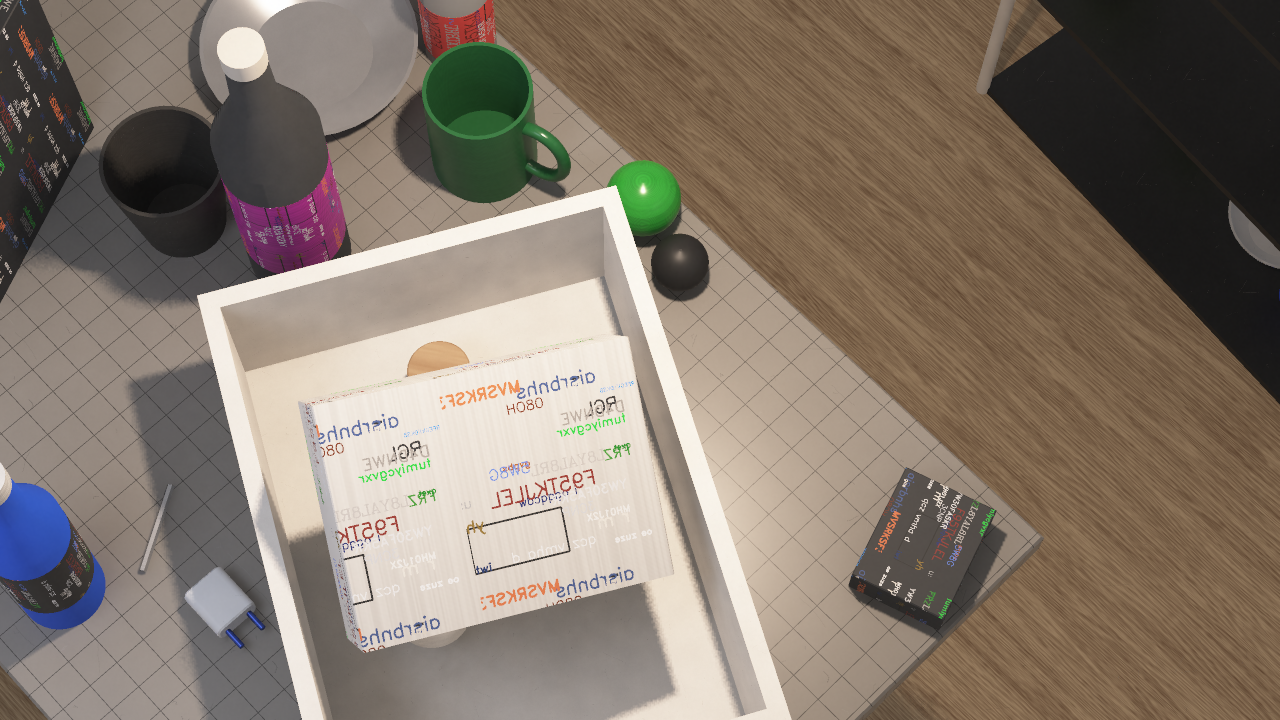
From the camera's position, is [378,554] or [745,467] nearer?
[378,554]

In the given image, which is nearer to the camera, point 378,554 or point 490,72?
point 378,554

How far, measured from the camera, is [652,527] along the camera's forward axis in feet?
5.06

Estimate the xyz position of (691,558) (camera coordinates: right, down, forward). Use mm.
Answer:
(37, 141, 1664)

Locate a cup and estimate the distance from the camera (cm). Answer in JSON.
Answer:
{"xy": [166, 179], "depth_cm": 176.4}

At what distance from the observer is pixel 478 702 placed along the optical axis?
1.62 m

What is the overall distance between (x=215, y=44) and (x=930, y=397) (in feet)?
3.80

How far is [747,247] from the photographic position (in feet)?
9.12

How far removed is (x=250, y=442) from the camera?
1.57 m

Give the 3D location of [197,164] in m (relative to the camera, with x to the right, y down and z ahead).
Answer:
(-0.330, -0.146, 1.748)

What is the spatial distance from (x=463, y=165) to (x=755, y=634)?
42.9cm

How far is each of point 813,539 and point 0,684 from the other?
4.063 ft

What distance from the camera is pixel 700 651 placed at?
163.8 centimetres

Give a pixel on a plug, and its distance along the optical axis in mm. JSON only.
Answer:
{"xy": [222, 604], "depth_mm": 1633}

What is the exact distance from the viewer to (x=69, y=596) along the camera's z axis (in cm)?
159.3

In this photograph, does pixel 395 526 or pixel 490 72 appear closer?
pixel 395 526

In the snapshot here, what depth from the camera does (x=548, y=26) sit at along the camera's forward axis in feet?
9.49

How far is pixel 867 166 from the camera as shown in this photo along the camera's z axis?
2.82 m

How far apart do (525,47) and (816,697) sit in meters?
1.42
